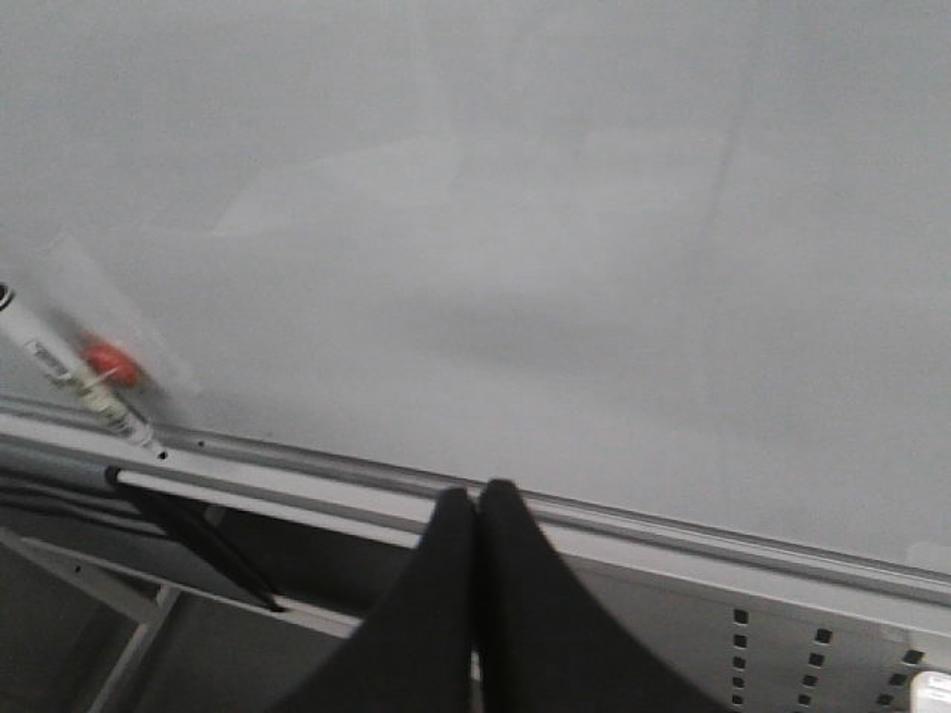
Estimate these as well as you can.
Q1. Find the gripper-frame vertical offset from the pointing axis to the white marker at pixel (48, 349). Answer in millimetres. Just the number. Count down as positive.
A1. 48

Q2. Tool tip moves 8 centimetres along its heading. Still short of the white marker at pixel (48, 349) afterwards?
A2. Yes

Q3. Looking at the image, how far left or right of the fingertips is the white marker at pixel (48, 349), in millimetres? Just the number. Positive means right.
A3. -191

